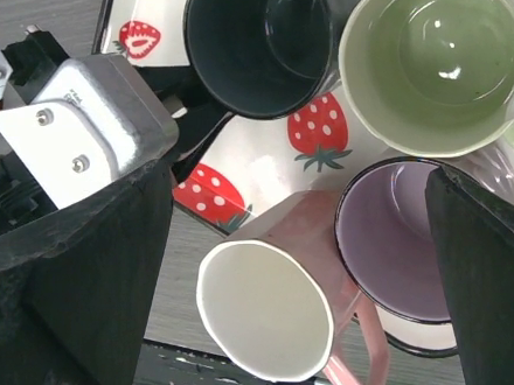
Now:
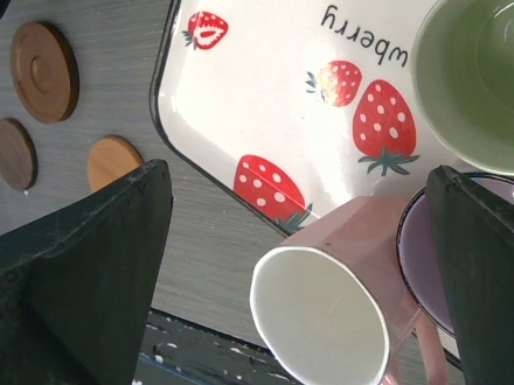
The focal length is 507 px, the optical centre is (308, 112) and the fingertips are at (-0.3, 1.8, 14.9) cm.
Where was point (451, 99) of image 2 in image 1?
[378, 94]
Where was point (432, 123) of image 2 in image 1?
[362, 114]
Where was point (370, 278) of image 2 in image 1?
[313, 266]
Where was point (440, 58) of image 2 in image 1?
[367, 56]
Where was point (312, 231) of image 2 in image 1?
[254, 227]
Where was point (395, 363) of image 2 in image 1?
[339, 346]
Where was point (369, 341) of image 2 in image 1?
[314, 327]
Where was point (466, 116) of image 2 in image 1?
[393, 108]
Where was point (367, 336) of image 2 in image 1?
[312, 324]
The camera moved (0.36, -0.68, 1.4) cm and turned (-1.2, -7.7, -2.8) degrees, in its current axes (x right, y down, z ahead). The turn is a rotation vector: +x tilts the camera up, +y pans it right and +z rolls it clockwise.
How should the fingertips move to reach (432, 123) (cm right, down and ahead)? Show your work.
Match in image 1: (362, 114)
Lens distortion: small
Without the rotation = (362, 114) rotated by (1.2, 7.7, 2.8) degrees = (432, 108)
Shift in y = 108 − 123 = -15 px
Pixels from centre = 108 − 112 = -4 px
Depth = (focal length × move down − pixels from centre × move ahead) / shift = (507 × (-0.68) − (-4) × 1.4) / (-15) = (-344.76 − (-5.6)) / (-15) = -339.16 / (-15) = 22.6 cm
Right of the camera = (x − centre x) × depth / focal length = (432 − 308) × 22.6 / 507 = 5.5 cm
Down from the camera = (y − centre y) × depth / focal length = (123 − 112) × 22.6 / 507 = 0.5 cm
Offset = (right, down, depth) − fingertips = (5.5, 0.5, 22.6) − (-0.3, 1.8, 14.9) = (5.8, -1.3, 7.7) cm
Would the fingertips close on that exact spot? no
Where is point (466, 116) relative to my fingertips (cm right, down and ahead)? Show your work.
Match in image 1: (393, 108)
Lens distortion: small
Without the rotation = (393, 108) rotated by (1.2, 7.7, 2.8) degrees = (465, 103)
Shift in y = 103 − 116 = -13 px
Pixels from centre = 103 − 112 = -9 px
Depth = (focal length × move down − pixels from centre × move ahead) / shift = (507 × (-0.68) − (-9) × 1.4) / (-13) = (-344.76 − (-12.6)) / (-13) = -332.16 / (-13) = 25.6 cm
Right of the camera = (x − centre x) × depth / focal length = (466 − 308) × 25.6 / 507 = 8.0 cm
Down from the camera = (y − centre y) × depth / focal length = (116 − 112) × 25.6 / 507 = 0.2 cm
Offset = (right, down, depth) − fingertips = (8.0, 0.2, 25.6) − (-0.3, 1.8, 14.9) = (8.3, -1.6, 10.7) cm
Would the fingertips close on that exact spot? no
